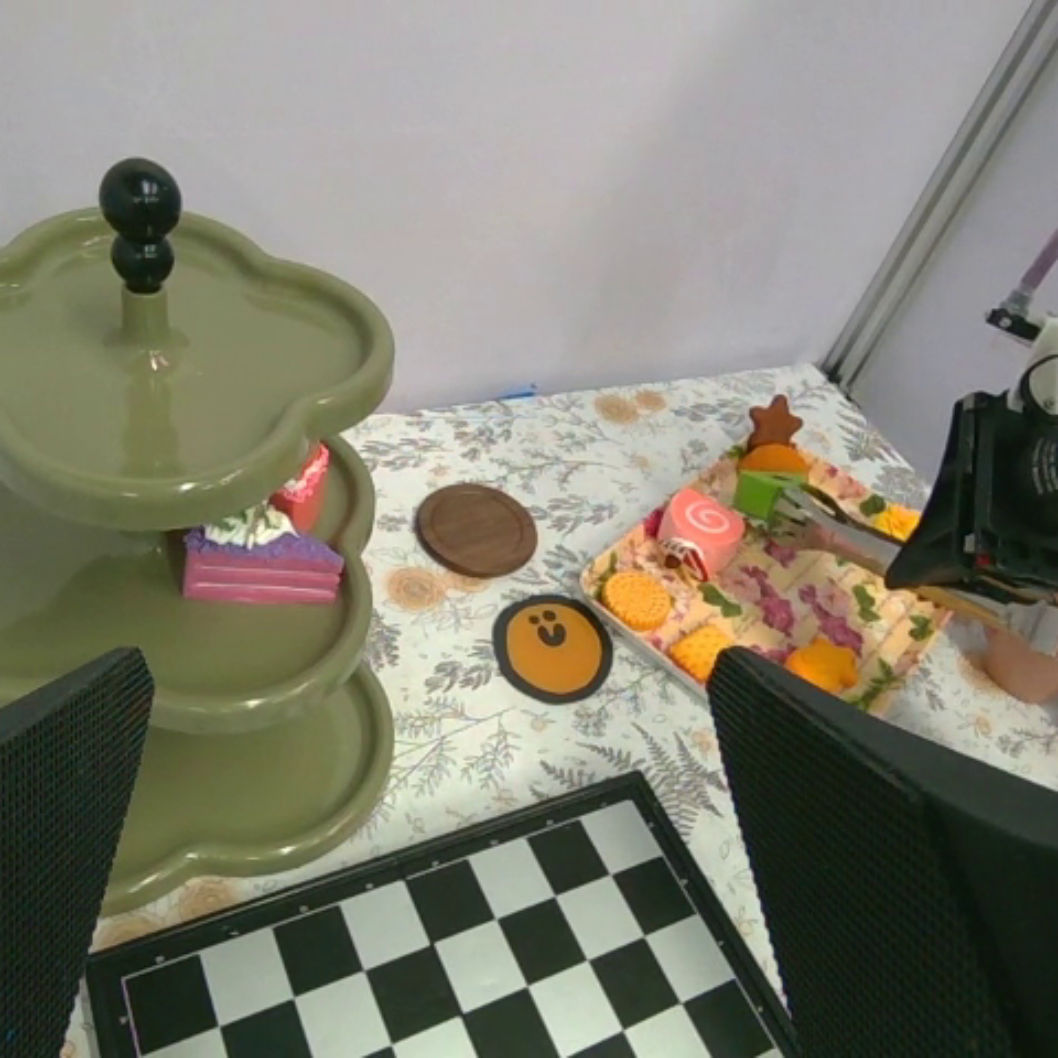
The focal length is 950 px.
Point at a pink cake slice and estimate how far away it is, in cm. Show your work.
Position in the image: (283, 571)
Edges: (186, 562), (340, 573)
Span in the image = √((340 - 186)² + (573 - 562)²) = 154 px
Physical span ≈ 7.0 cm
Depth = focal length · physical span / span in the image = 950 · 7.0 / 154 = 43.2 cm
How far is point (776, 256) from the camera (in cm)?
83.2
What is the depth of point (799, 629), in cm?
68.5
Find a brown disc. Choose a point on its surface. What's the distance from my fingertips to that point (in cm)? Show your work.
Where the fingertips would meet: at (433, 659), depth ≈ 14.9 cm
Brown disc: at (479, 538), depth ≈ 69.0 cm
Forward = object depth - fingertip depth = 69.0 - 14.9 = 54.1 cm
Right of the fingertips ≈ 2.5 cm
Down from the fingertips ≈ -1.9 cm
Straight-line distance = √(forward² + right² + down²) = √(54.1² + 2.5² + (-1.9)²) = 54.2 cm
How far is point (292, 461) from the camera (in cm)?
35.4
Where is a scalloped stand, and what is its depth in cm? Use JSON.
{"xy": [128, 397], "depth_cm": 36.2}
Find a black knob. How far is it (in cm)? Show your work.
Position in the image: (142, 199)
Edges: (139, 159), (139, 292)
Span in the image = 292 - 159 = 133 px
Physical span ≈ 4.9 cm
Depth = focal length · physical span / span in the image = 950 · 4.9 / 133 = 35.0 cm
